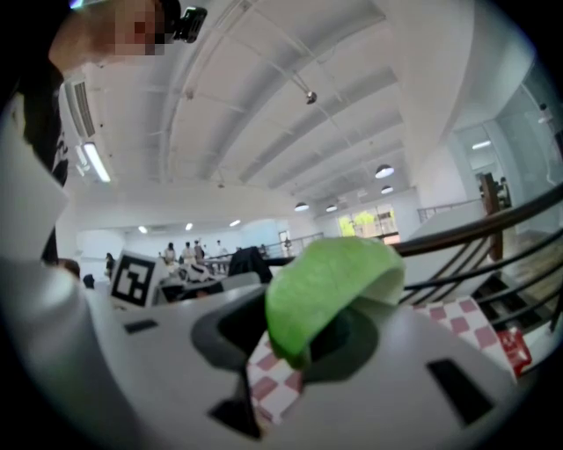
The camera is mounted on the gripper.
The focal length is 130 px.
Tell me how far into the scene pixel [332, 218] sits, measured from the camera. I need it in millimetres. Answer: 7106 mm
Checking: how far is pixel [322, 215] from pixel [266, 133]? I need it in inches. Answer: 216.4 in
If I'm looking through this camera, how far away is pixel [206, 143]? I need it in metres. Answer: 2.696 m
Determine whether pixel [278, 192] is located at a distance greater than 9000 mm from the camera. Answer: no
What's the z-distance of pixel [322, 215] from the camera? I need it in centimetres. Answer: 743.7 cm
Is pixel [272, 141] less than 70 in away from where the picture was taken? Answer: no
